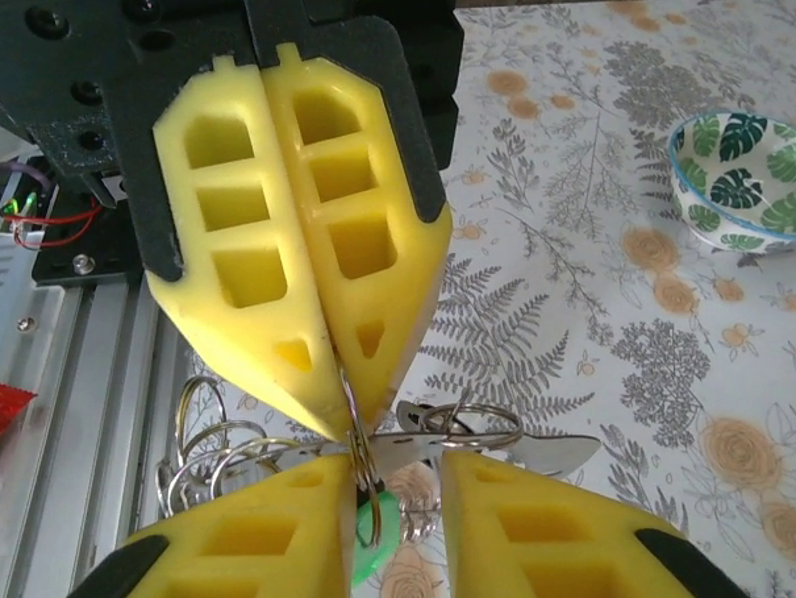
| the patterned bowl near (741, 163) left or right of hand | Right. |
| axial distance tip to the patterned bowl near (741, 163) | 0.320 metres. |
